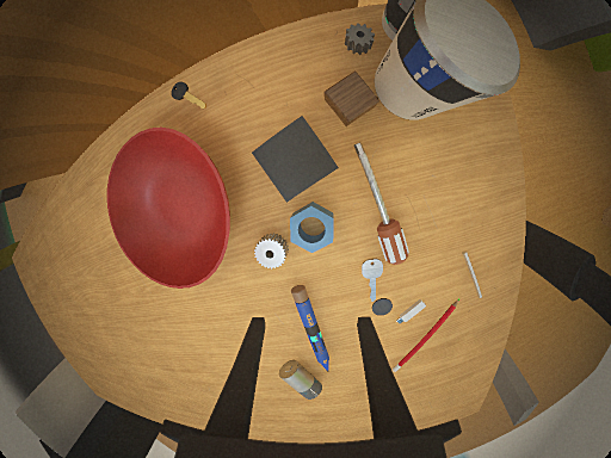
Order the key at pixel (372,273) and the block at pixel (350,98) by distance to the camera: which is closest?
The block.
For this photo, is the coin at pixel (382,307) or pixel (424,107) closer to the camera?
Pixel (424,107).
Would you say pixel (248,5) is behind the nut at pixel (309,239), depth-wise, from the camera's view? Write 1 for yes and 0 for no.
1
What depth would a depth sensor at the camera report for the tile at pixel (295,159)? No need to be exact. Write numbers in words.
Twenty centimetres.
